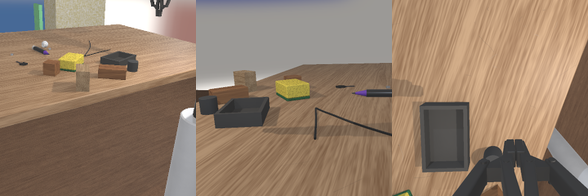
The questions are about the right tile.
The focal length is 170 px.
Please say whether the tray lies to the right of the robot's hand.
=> No.
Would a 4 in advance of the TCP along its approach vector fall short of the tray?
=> Yes.
